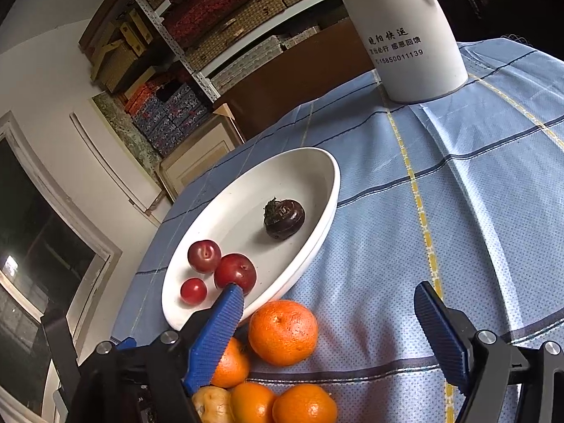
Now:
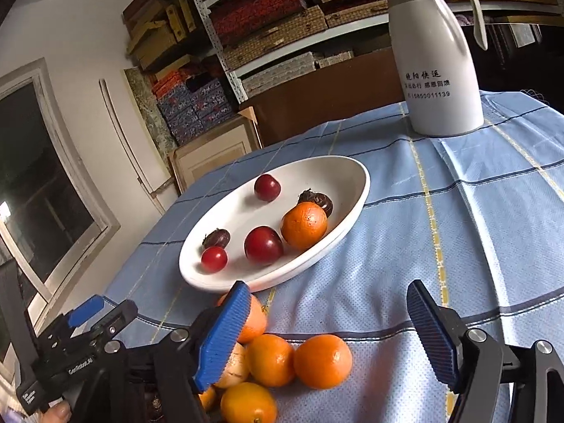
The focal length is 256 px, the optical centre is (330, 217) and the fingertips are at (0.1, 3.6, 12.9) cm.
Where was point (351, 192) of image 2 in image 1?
[322, 191]
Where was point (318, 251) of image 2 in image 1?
[294, 272]
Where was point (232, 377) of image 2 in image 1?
out of view
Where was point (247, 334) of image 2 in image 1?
[230, 377]
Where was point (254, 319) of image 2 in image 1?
[235, 360]
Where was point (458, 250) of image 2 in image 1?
[455, 252]
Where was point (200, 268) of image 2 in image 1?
[182, 303]
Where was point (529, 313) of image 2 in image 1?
[548, 334]
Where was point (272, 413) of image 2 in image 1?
out of view
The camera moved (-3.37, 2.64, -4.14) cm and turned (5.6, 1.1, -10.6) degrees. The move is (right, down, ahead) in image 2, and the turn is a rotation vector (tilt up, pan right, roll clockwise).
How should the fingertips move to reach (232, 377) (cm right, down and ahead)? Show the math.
Same point in image 1: out of view, so can't triangulate
Depth: about 14.5 cm
Right of the camera: about -6.9 cm
Down from the camera: about 11.3 cm
Offset = (right, down, depth) - fingertips = (-6.9, 11.3, 14.5) - (0.1, 3.6, 12.9) = (-7.0, 7.7, 1.6) cm
Between the fingers? no
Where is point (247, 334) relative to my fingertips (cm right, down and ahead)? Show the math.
Same point in image 1: (230, 377)
Lens distortion: too large to triangulate
Depth: about 17.5 cm
Right of the camera: about -6.3 cm
Down from the camera: about 9.0 cm
Offset = (right, down, depth) - fingertips = (-6.3, 9.0, 17.5) - (0.1, 3.6, 12.9) = (-6.4, 5.4, 4.6) cm
Between the fingers? no
